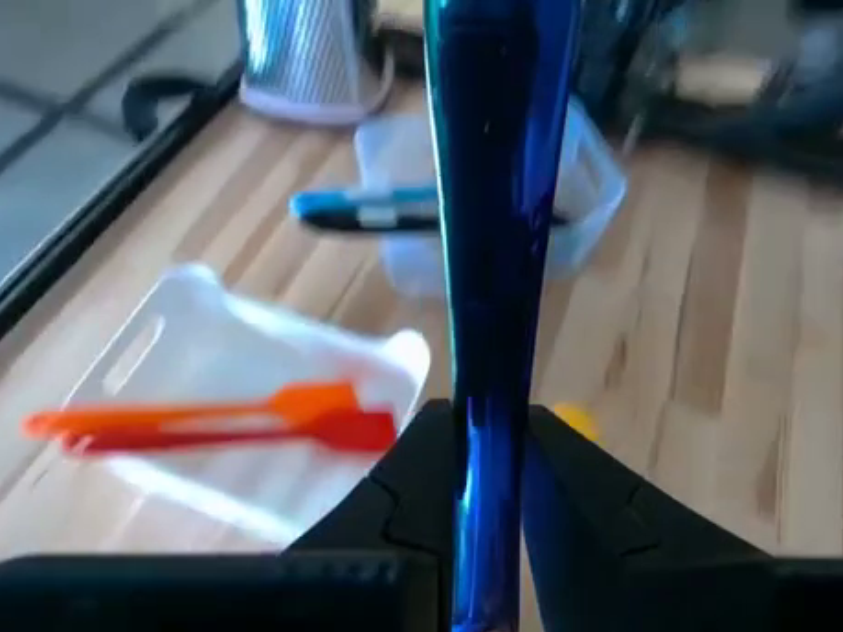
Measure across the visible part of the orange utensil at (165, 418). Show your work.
True span ≈ 19.4 cm
Endpoints: (30, 434), (355, 397)
Span in pixels = √((355 - 30)² + (434 - 397)²) = 327 px
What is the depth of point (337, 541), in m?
0.06
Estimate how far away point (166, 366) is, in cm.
42.6
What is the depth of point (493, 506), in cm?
9.6
